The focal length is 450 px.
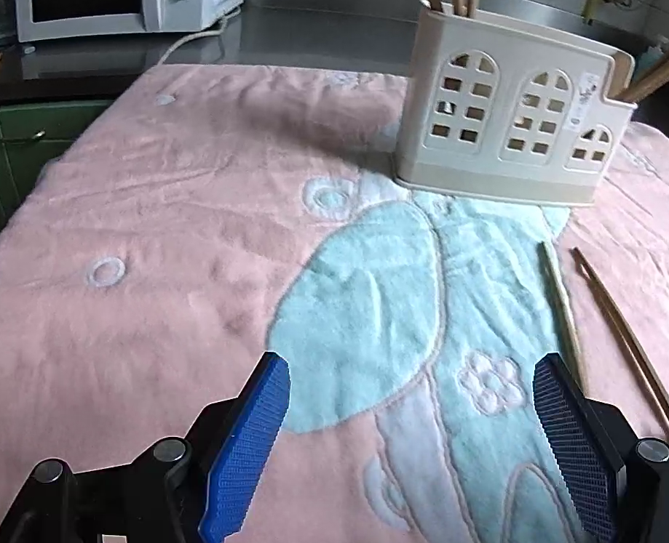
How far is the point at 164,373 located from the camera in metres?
0.21

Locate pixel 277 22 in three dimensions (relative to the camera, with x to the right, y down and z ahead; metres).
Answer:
(-0.133, -0.497, 0.808)

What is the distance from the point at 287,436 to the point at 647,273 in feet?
0.98

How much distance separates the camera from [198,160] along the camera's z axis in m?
0.35

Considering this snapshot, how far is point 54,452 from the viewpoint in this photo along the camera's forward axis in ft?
0.56

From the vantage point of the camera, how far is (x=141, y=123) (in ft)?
1.31

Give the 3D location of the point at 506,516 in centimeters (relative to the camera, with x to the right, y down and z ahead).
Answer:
(7.2, 11.2, 17.0)

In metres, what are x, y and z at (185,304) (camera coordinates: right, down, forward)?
(-0.084, 0.019, 0.244)

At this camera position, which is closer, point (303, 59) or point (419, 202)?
point (419, 202)

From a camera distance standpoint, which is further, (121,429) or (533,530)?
(121,429)

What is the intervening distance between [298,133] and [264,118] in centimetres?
4.4

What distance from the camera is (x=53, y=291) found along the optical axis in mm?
238

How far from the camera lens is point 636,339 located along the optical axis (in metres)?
0.24

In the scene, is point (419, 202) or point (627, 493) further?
point (419, 202)

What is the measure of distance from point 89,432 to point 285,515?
0.325 ft

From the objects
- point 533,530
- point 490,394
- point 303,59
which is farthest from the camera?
point 303,59

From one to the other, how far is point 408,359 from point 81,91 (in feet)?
2.09

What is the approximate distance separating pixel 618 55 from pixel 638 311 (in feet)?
0.76

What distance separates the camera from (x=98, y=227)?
0.931 feet

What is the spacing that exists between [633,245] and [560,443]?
1.013 feet

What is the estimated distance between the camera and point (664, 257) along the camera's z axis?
30.8 cm

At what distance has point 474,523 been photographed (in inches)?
6.61

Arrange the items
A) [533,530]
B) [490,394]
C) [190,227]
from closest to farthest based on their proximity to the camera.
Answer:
[533,530] < [490,394] < [190,227]
